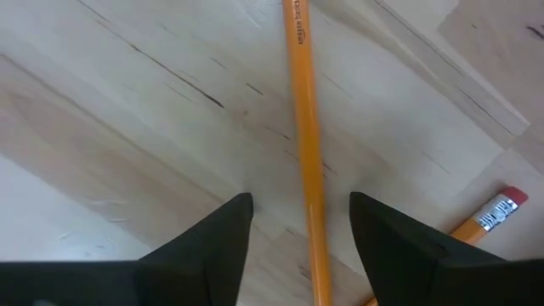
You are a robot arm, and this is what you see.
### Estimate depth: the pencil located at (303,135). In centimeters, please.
About 10 cm.

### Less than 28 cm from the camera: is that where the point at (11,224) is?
Yes

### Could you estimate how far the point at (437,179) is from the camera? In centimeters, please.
11 cm from the camera.

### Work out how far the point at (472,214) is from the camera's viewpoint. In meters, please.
I'd say 0.12 m.

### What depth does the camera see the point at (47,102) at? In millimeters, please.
The depth is 99 mm.

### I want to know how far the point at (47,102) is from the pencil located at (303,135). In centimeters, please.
roughly 9 cm

